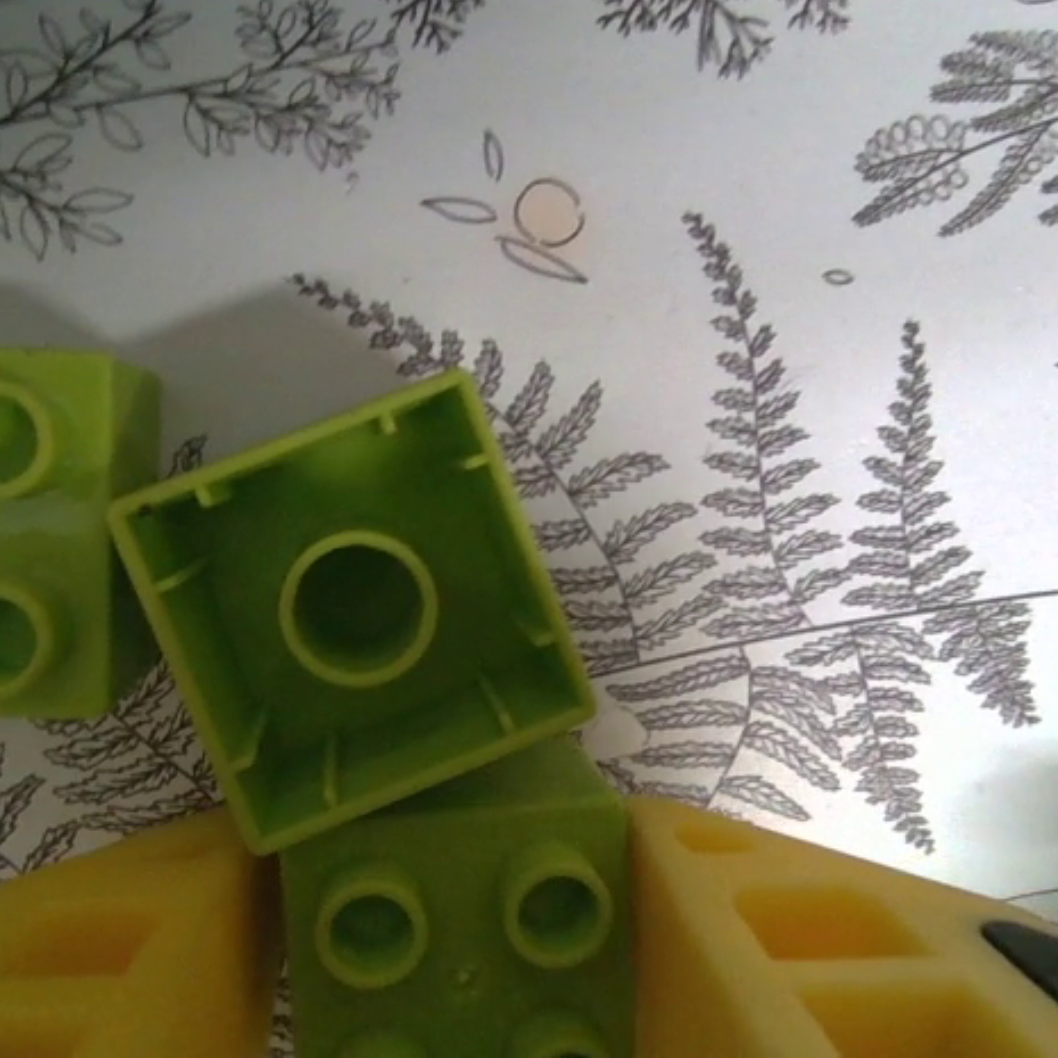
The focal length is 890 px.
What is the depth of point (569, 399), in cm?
9.7
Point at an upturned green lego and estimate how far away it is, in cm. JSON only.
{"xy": [356, 608], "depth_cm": 8.2}
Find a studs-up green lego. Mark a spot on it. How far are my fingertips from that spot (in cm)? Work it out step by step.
Where the fingertips would meet: pixel (448, 837), depth ~ 9.4 cm
Studs-up green lego: pixel (456, 931), depth ~ 7.8 cm
Ahead = object depth - fingertip depth = 7.8 - 9.4 = -1.6 cm
Right of the fingertips ~ 0.0 cm
Down from the fingertips ~ 0.3 cm
Total distance = sqrt(ahead**2 + right**2 + down**2) = sqrt((-1.6)**2 + 0.0**2 + 0.3**2) = 1.6 cm
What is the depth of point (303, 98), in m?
0.09
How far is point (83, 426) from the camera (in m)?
0.07
